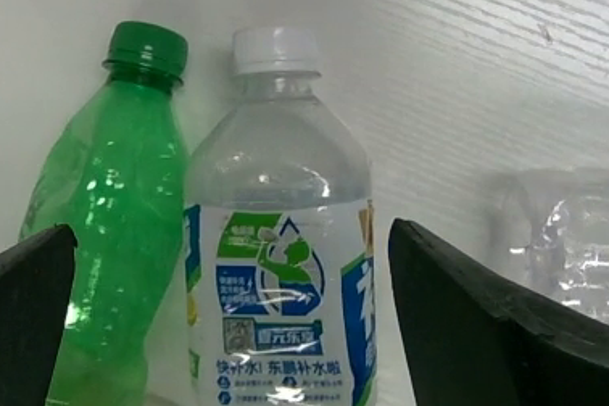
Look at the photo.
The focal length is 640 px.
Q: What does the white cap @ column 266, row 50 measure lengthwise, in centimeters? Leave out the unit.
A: 2.9
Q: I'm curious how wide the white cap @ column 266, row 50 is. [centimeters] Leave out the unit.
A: 1.5
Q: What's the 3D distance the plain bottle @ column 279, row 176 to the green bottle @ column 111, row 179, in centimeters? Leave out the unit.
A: 6.3
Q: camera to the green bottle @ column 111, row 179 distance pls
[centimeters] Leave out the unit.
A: 22.7
